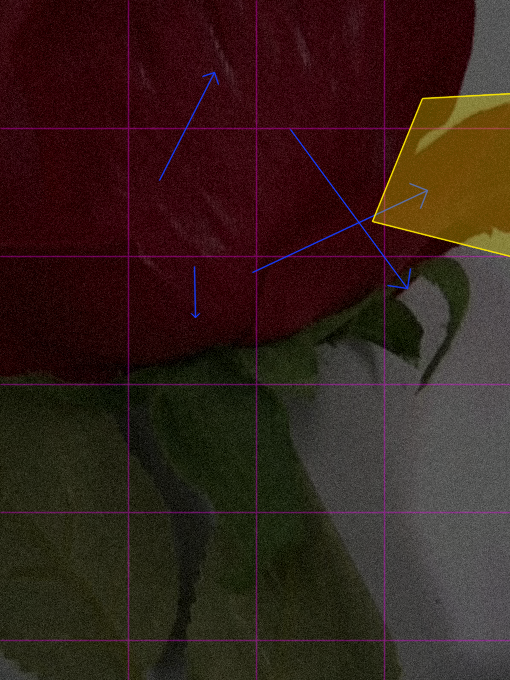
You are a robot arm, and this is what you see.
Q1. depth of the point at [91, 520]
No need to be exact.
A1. Roughly 10 cm from the viewpoint.

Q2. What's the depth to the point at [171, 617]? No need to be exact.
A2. 10 cm.

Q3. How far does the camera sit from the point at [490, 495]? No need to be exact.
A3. Roughly 12 cm.

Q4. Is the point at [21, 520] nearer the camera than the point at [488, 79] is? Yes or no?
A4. yes

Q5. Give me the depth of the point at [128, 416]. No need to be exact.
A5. Maybe 11 cm.

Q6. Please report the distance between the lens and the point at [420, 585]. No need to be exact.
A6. About 11 cm.

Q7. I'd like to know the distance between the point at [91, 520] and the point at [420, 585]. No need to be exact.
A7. About 6 cm, straight-line.

